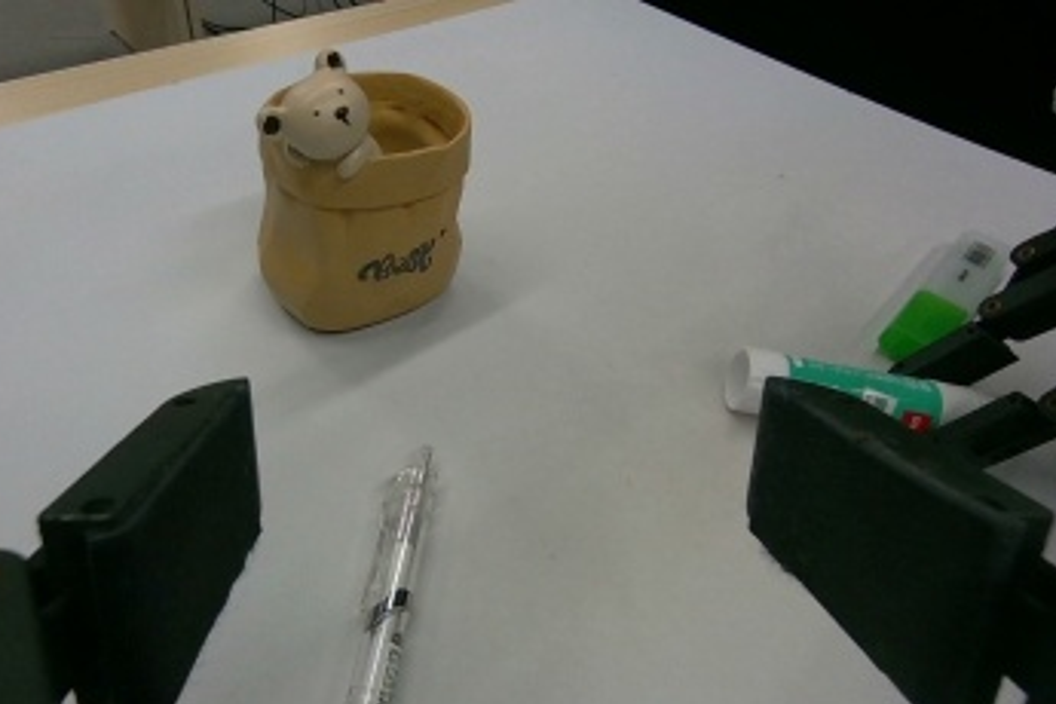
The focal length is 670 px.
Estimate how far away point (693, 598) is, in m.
0.209
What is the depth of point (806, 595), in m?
0.213
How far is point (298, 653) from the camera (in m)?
0.186
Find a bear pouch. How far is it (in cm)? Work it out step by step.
Pixel: (359, 237)
Opposite edges: (265, 199), (458, 204)
Size in pixels = √((458 - 265)² + (204 - 199)²) = 193 px
Actual size ≈ 7.2 cm
Distance = focal length · actual size / size in pixels = 670 · 7.2 / 193 = 25.0 cm
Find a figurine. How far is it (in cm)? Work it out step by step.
Pixel: (319, 114)
Opposite edges: (294, 87), (367, 161)
Size in pixels = √((367 - 294)² + (161 - 87)²) = 104 px
Actual size ≈ 3.1 cm
Distance = focal length · actual size / size in pixels = 670 · 3.1 / 104 = 20.0 cm
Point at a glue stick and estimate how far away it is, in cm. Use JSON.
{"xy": [922, 405], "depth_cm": 24.5}
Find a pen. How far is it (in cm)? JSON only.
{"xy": [405, 509], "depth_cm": 21.4}
